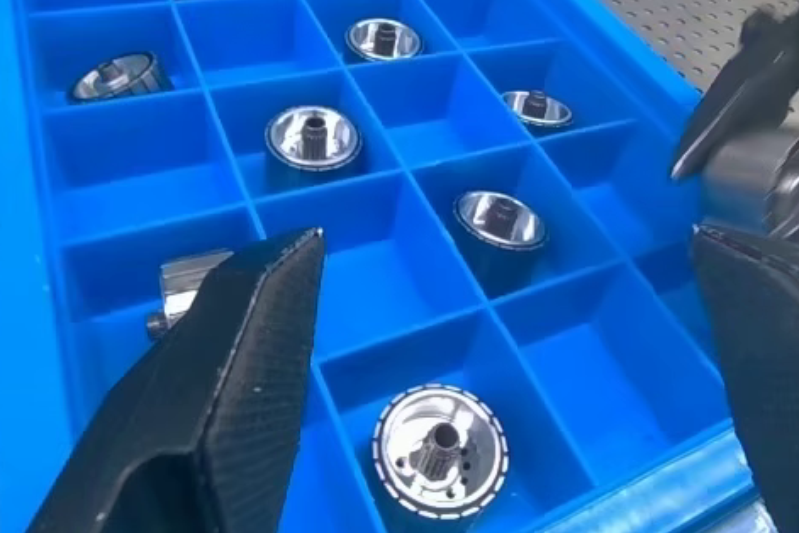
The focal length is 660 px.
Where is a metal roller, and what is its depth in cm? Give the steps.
Position in the image: (438, 442)
Edge pixels: (376, 471), (507, 453)
Size in the image = sqrt((507 - 376)^2 + (471 - 453)^2) = 132 px
Actual size: about 3.3 cm
Distance from the camera = focal length * actual size / size in the image = 660 * 3.3 / 132 = 16.5 cm
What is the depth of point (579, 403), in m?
0.207
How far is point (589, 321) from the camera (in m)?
0.225
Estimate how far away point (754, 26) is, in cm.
21.0
